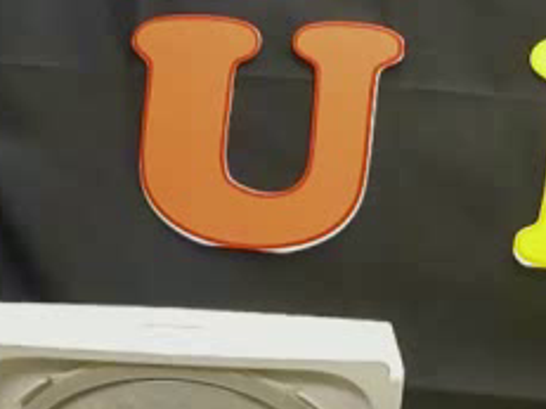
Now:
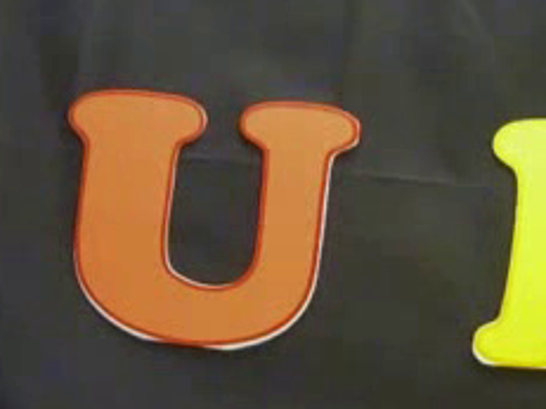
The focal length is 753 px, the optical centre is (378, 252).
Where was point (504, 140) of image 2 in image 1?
[541, 55]
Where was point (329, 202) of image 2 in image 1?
[377, 113]
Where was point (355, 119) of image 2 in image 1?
[400, 36]
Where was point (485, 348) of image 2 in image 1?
[525, 250]
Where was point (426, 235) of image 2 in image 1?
[469, 143]
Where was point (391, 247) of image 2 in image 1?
[436, 157]
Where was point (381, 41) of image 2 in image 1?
out of view
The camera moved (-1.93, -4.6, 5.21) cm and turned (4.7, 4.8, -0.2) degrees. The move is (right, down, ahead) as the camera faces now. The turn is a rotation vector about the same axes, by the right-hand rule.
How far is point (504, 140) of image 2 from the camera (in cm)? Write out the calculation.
Same point in image 1: (541, 55)
Lens distortion: too large to triangulate
Depth by eye ≈ 78.9 cm
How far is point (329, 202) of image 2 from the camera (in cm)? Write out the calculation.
Same point in image 1: (377, 113)
Lens distortion: too large to triangulate
Depth by eye ≈ 79.8 cm
